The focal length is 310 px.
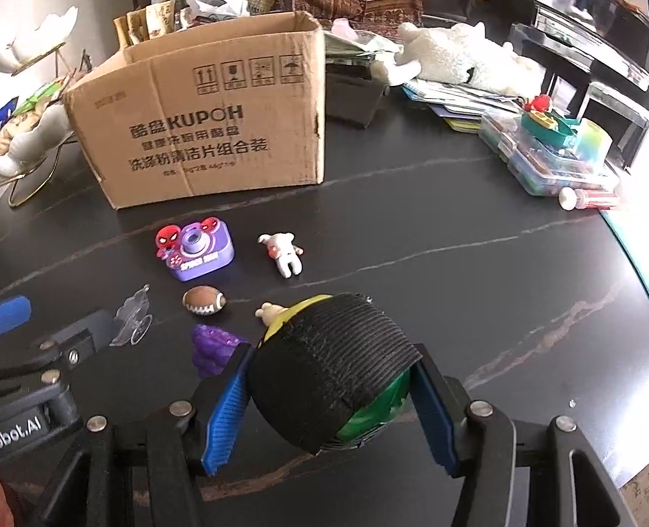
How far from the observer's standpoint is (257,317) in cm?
20.7

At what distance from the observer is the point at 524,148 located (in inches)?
11.33

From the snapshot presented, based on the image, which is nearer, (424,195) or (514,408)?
(514,408)

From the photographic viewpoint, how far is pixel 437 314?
206 mm

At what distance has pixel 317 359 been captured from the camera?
88mm

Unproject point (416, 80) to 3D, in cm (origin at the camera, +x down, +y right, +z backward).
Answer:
(-29.7, 14.8, -41.4)

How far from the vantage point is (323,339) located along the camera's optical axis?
0.091 meters

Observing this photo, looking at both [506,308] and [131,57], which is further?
[131,57]

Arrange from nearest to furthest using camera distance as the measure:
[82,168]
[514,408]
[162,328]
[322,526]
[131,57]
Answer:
1. [322,526]
2. [514,408]
3. [162,328]
4. [131,57]
5. [82,168]

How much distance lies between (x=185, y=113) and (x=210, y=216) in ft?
0.326

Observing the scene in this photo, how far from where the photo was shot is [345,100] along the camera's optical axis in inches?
14.57

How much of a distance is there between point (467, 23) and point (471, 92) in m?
1.348

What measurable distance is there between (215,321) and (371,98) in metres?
0.334

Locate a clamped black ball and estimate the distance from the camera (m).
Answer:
(324,365), 0.086 m

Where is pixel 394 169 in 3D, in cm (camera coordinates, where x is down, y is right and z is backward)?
(-10.1, 7.5, -30.8)

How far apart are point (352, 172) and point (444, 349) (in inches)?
7.82

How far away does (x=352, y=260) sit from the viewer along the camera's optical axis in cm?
23.6

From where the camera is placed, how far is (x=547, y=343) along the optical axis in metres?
0.184
